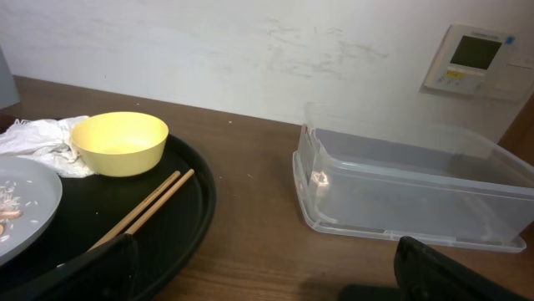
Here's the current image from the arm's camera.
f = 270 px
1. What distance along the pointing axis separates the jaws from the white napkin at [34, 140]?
approximately 239 millimetres
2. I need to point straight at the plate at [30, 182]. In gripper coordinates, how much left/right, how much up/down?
left by 277 millimetres, down by 95 millimetres
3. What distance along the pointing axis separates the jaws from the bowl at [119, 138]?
approximately 307 millimetres
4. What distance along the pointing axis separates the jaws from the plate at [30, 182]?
approximately 197 millimetres
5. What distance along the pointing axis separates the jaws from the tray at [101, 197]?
approximately 197 millimetres
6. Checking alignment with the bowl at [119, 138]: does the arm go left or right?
left
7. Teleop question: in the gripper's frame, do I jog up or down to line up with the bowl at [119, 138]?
down
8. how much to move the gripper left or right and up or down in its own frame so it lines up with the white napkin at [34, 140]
left by 293 millimetres, down by 60 millimetres
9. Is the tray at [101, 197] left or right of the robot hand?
left
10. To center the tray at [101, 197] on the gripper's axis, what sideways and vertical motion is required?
left by 197 millimetres, down by 116 millimetres
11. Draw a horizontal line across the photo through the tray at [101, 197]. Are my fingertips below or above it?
below
